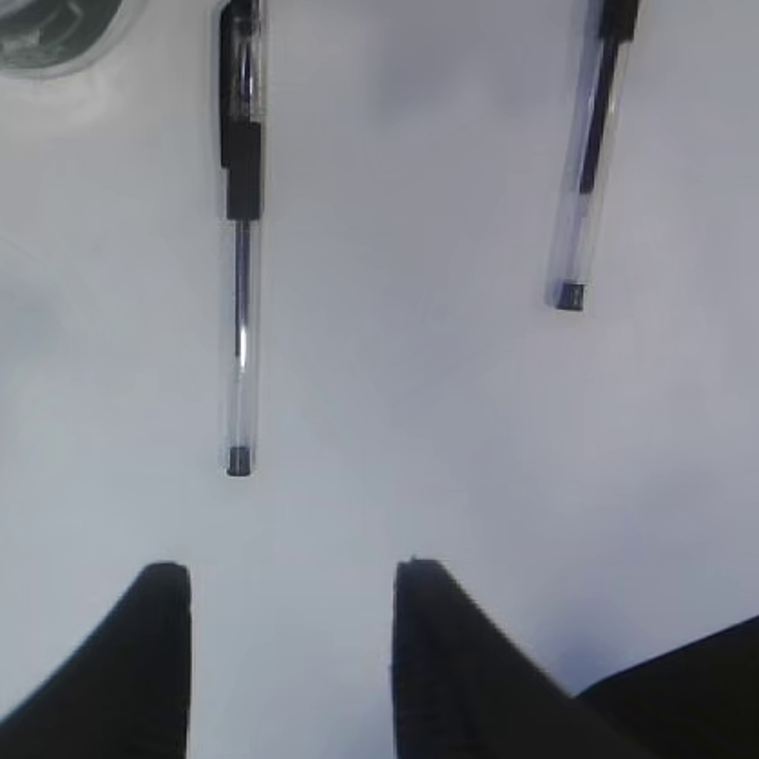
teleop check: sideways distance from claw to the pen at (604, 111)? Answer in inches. Around 3.9 inches to the right.
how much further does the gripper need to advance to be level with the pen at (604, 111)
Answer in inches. Still 7.5 inches.
